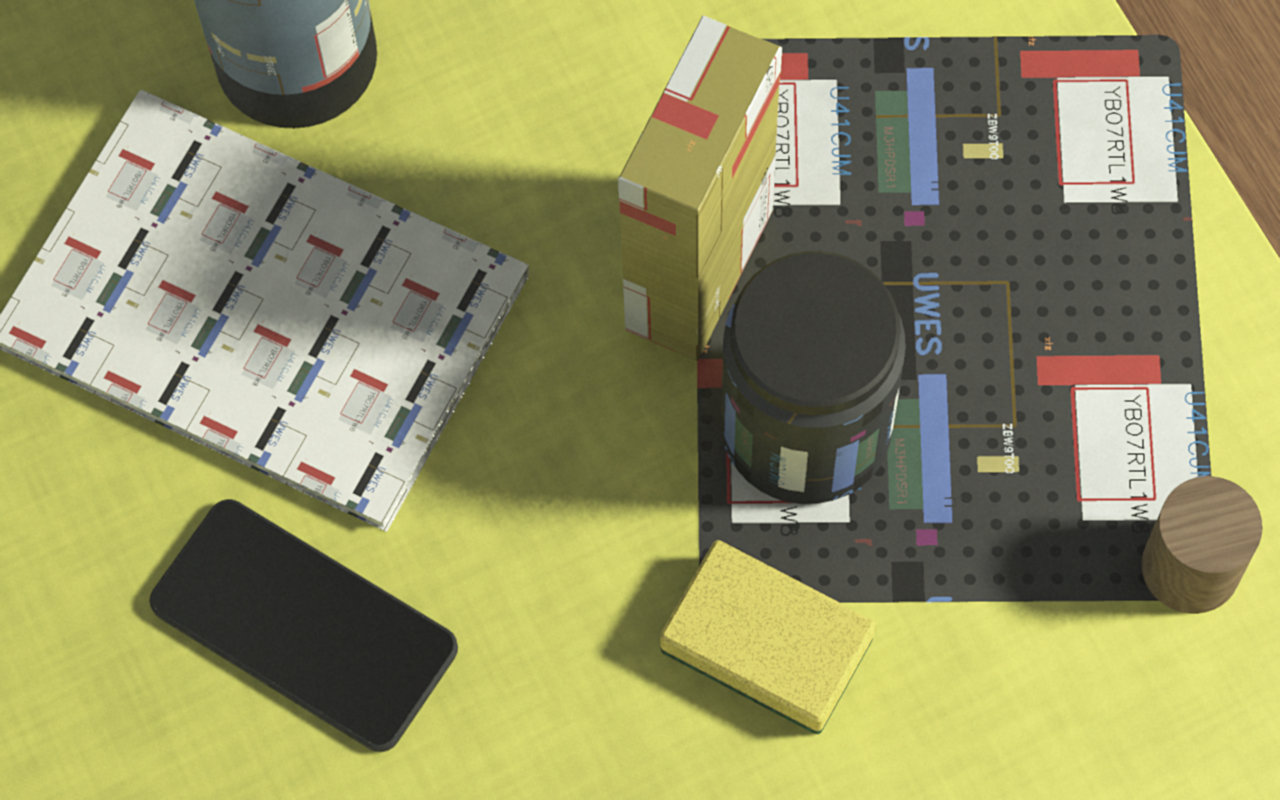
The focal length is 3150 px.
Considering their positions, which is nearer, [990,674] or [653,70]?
[990,674]

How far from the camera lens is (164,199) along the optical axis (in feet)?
5.428

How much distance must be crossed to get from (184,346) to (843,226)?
350 millimetres

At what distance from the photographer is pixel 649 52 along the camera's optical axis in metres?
1.697

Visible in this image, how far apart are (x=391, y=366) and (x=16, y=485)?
7.91 inches

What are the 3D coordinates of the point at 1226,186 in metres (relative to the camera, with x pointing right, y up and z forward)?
(0.310, 0.113, 1.662)

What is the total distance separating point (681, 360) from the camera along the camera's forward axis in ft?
5.349

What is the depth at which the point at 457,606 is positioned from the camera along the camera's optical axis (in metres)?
1.583

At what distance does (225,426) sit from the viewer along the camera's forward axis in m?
1.607

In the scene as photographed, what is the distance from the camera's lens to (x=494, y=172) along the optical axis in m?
1.672

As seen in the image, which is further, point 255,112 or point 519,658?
point 255,112

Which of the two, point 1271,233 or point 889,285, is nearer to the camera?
point 889,285

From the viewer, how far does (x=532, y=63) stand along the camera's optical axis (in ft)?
5.563

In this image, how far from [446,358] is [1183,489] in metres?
0.380

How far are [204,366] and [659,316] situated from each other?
0.776 ft

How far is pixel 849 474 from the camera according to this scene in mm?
1566

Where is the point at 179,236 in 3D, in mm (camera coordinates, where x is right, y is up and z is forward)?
(-241, 86, 1646)
